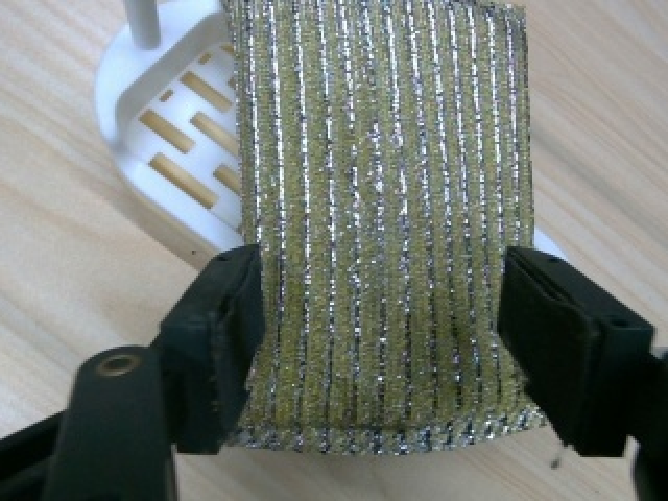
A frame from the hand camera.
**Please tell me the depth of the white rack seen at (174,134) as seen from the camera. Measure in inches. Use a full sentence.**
From the viewpoint of this photo, the white rack seen at (174,134) is 5in away.

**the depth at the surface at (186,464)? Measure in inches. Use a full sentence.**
From where the picture was taken, the surface at (186,464) is about 5in away.

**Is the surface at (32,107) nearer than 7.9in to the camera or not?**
yes

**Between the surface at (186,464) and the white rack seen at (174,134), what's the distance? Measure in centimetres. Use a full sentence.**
The real-world distance between the surface at (186,464) and the white rack seen at (174,134) is approximately 10cm.

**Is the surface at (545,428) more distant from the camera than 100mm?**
yes

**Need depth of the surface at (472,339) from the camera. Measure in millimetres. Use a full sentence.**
The surface at (472,339) has a depth from the camera of 100mm.

